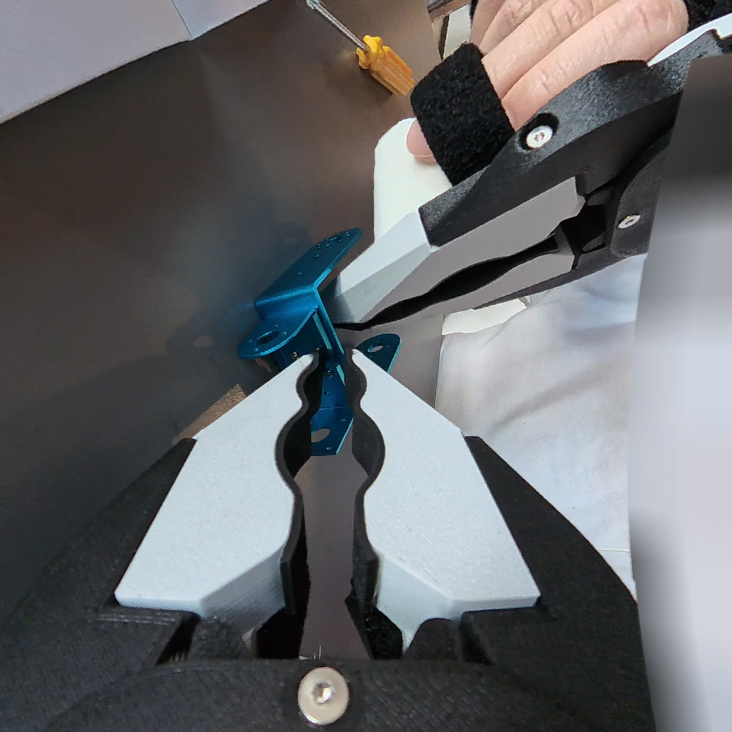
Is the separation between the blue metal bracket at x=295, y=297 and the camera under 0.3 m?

Yes.

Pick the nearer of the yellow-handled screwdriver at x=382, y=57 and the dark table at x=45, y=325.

The dark table.

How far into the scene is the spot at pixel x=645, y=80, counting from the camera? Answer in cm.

10.7 cm.

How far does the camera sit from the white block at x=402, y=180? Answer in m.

0.157 m.

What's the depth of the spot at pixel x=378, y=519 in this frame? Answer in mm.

75 mm.

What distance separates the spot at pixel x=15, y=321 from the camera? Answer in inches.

3.3 in.

